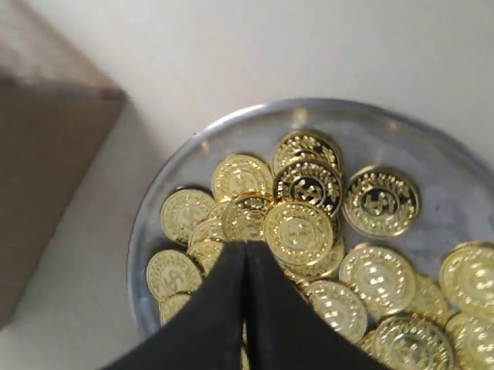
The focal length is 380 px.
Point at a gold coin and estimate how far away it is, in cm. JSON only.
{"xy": [381, 204], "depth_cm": 17.7}
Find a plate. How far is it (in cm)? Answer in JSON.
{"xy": [455, 181], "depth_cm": 16.6}
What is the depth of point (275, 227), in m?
0.190
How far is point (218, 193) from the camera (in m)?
0.202
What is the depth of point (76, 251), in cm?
24.6
